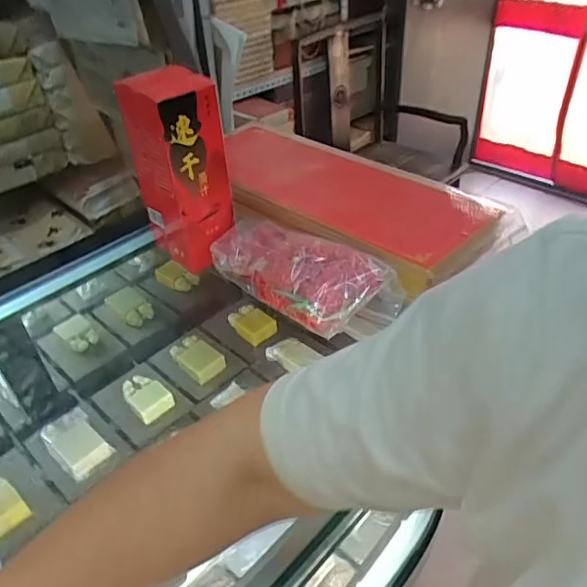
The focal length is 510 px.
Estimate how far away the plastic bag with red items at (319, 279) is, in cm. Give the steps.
Endpoints: (226, 232), (391, 320)
True size ~ 21.2 cm
Size in pixels = sqrt((391 - 226)**2 + (320 - 232)**2) = 187 px
Depth = focal length * true size / size in pixels = 510 * 21.2 / 187 = 57.8 cm
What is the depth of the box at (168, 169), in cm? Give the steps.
Endpoints: (159, 68), (210, 266)
True size ~ 24.5 cm
Size in pixels = sqrt((210 - 159)**2 + (266 - 68)**2) = 204 px
Depth = focal length * true size / size in pixels = 510 * 24.5 / 204 = 61.2 cm
